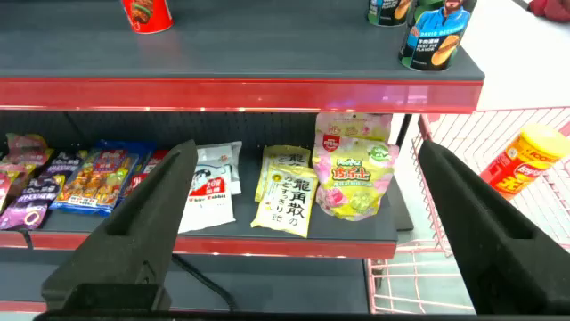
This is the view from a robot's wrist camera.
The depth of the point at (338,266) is 102.9 cm.
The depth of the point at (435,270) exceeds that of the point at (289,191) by 36.3 cm.
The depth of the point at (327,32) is 45.4 cm.
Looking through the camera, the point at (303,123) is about 79.5 cm away.
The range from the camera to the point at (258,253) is 68.9 cm.
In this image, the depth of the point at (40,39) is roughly 46.8 cm.
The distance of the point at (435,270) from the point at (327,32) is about 102.2 cm.
